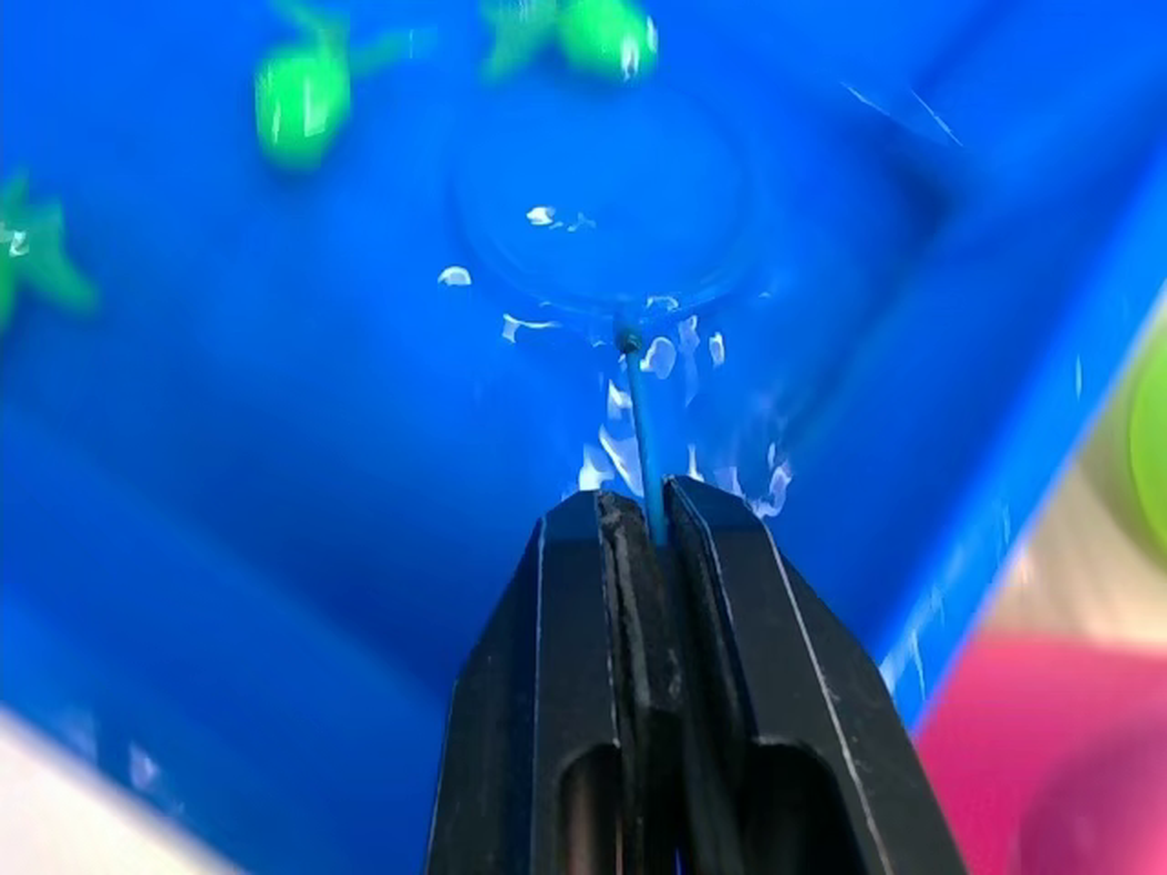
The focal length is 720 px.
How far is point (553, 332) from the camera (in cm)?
14.8
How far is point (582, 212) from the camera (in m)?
0.15
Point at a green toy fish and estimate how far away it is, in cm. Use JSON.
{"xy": [606, 37], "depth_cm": 15.4}
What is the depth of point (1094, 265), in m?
0.10
